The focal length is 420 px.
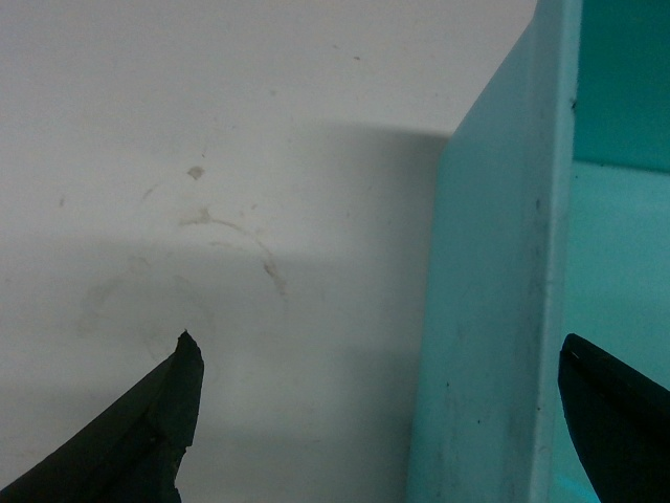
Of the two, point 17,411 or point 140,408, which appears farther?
point 17,411

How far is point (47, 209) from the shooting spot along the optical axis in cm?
15.4

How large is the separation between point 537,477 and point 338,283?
99 mm

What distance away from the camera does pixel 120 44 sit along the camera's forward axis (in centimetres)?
16.1

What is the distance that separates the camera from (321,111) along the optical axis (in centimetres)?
16.7

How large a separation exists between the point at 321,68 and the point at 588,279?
0.456ft

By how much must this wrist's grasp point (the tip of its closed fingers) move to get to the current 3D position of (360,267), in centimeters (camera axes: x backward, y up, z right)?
(-6.4, 2.0, -0.3)

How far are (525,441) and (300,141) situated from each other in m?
0.129

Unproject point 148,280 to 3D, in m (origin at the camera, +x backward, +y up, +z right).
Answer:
(-0.155, -0.007, -0.072)

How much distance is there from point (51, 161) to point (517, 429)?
17.3cm

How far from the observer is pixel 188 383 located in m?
0.089

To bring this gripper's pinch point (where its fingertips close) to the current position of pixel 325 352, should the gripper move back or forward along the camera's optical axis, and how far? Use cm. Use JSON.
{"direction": "forward", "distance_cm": 6.1}

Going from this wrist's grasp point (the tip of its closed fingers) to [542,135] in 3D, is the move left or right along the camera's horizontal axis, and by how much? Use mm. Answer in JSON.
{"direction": "right", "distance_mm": 24}

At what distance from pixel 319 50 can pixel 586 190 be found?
12.4 centimetres

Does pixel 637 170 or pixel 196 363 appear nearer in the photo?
pixel 196 363

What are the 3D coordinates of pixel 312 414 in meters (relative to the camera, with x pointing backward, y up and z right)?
(-0.159, -0.057, -0.012)

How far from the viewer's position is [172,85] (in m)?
0.162

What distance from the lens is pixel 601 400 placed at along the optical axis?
8.2cm

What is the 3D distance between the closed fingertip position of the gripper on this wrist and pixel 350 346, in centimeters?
6.3

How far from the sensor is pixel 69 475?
0.062 metres

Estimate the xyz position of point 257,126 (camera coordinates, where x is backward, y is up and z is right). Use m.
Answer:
(-0.164, 0.053, -0.034)

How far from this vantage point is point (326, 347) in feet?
0.529

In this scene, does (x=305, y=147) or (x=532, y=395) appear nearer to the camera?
(x=532, y=395)

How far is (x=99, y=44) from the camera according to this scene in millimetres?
159

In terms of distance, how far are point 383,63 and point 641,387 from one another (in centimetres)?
14.4
